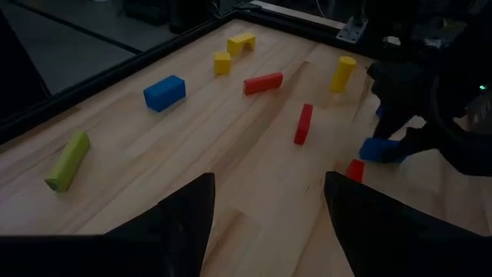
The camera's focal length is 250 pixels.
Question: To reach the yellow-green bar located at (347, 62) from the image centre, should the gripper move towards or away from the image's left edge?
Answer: Away from

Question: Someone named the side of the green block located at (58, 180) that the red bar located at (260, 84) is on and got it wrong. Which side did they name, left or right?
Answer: Left

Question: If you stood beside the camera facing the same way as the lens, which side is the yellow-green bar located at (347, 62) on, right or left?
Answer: Right

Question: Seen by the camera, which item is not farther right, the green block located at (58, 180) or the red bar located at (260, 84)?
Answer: The green block

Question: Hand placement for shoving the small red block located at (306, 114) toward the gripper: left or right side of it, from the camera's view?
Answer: Right

